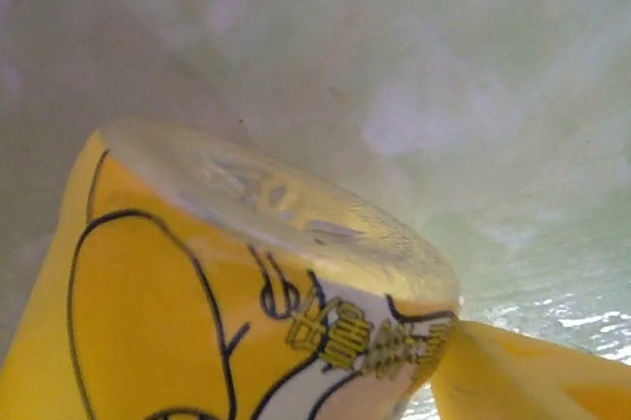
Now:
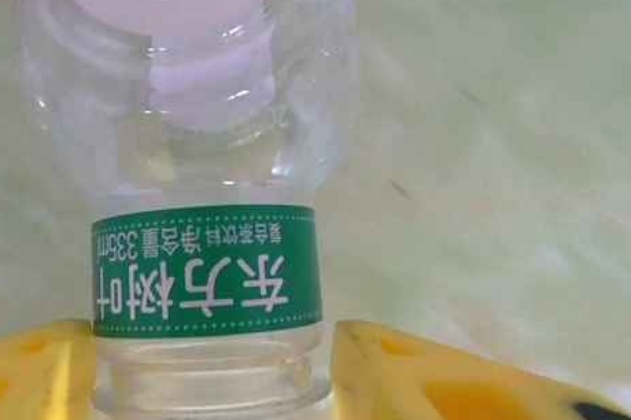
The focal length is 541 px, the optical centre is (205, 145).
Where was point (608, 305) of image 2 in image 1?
out of view
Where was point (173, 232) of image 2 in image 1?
out of view
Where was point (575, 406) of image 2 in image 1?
on the gripper
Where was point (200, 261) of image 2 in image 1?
out of view
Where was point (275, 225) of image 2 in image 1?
out of view
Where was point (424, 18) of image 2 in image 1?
[516, 283]
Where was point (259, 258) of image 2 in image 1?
out of view
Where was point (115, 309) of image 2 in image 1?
out of view
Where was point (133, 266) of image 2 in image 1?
out of view
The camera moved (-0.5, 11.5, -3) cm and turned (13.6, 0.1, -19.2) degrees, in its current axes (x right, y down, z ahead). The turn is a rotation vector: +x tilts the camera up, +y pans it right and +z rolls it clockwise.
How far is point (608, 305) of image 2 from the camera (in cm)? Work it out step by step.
Match in image 1: out of view, so can't triangulate
Depth by eye ≈ 12.8 cm
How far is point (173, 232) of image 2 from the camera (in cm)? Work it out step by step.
Match in image 1: out of view, so can't triangulate
Depth by eye ≈ 8.2 cm
